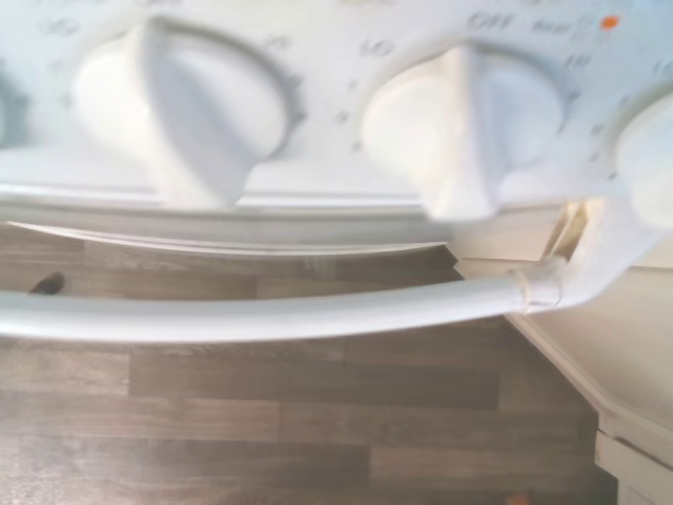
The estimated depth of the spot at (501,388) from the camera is 107.2 centimetres.
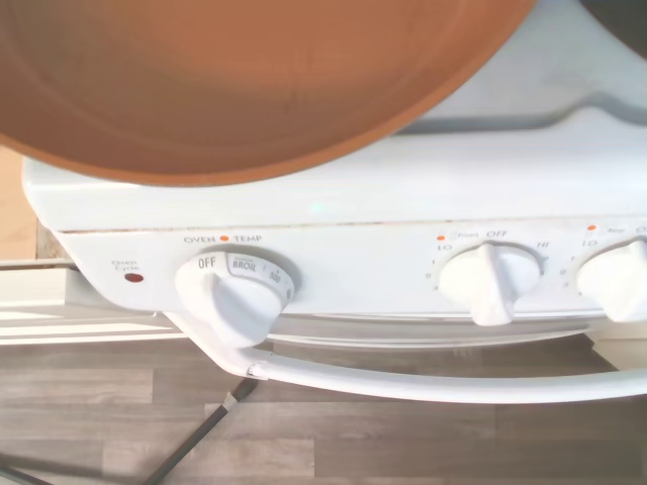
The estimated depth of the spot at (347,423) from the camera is 115.5 centimetres.
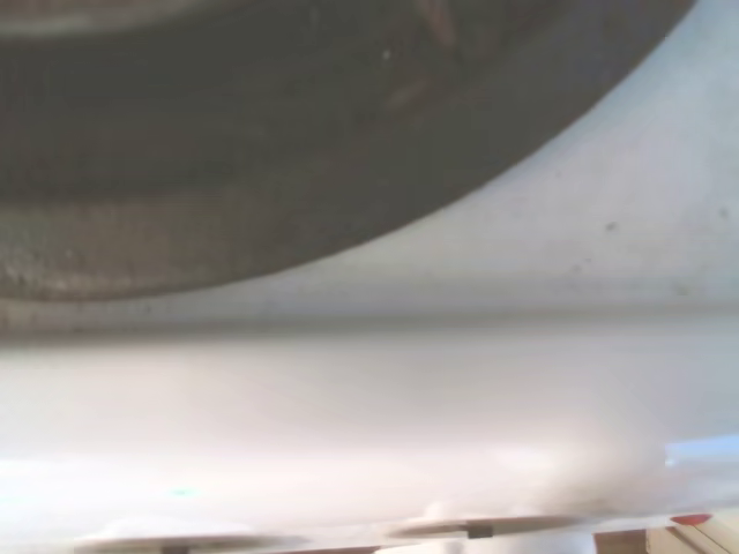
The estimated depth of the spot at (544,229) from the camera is 10.6 centimetres.
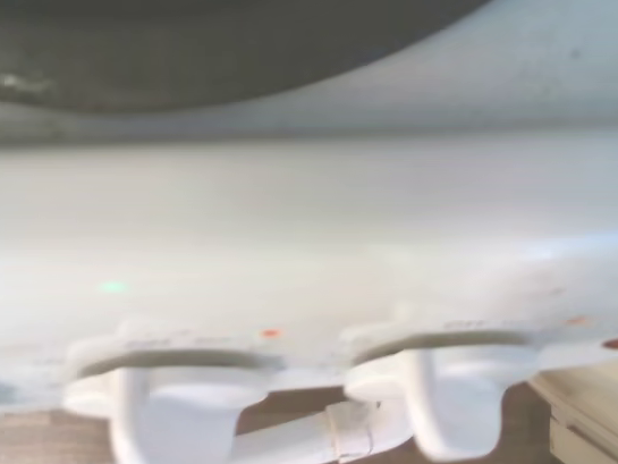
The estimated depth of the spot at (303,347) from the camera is 15.7 centimetres.
